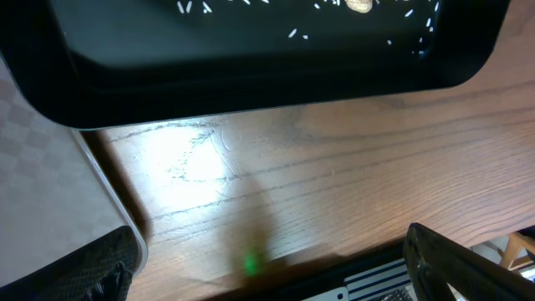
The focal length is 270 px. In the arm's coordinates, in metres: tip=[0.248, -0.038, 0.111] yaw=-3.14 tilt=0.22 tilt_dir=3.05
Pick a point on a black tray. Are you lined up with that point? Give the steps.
Black tray: at (118, 62)
Where the gripper would land: (229, 123)
Error right in the picture ~ -0.068 m
Error up in the picture ~ 0.048 m
Picture right, in the arm's axes = (cos(yaw), sin(yaw)) = (cos(-3.14), sin(-3.14)) = (-1.000, -0.002)
Picture up, in the arm's axes = (-sin(yaw), cos(yaw)) = (0.002, -1.000)
Move = error right * picture right + error up * picture up = -0.068 * (-1.000, -0.002) + 0.048 * (0.002, -1.000) = (0.068, -0.048) m
Target = tip + move = (0.248, -0.038) + (0.068, -0.048) = (0.316, -0.086) m
Distance to move = sqrt(0.068**2 + (-0.048)**2) = 0.083 m
Lined up (within 0.02 m)? 0.083 >= 0.02, so no
